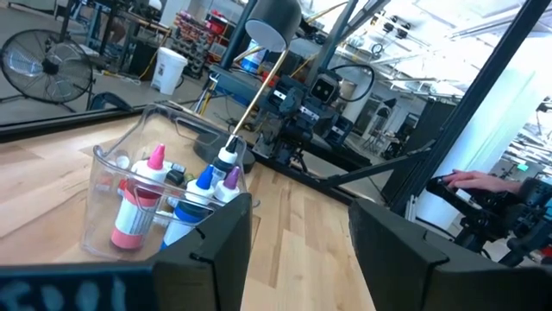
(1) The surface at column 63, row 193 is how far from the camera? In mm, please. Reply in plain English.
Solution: The range from the camera to the surface at column 63, row 193 is 297 millimetres.
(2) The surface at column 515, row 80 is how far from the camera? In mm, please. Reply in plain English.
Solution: The range from the camera to the surface at column 515, row 80 is 2608 millimetres.
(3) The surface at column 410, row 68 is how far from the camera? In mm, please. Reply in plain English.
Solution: The range from the camera to the surface at column 410, row 68 is 3567 millimetres.
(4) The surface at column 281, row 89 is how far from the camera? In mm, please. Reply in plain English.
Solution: The range from the camera to the surface at column 281, row 89 is 599 millimetres.
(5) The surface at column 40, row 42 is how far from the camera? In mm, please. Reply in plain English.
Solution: The range from the camera to the surface at column 40, row 42 is 1950 millimetres.
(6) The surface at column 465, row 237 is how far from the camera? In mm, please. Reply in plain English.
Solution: The range from the camera to the surface at column 465, row 237 is 744 millimetres.
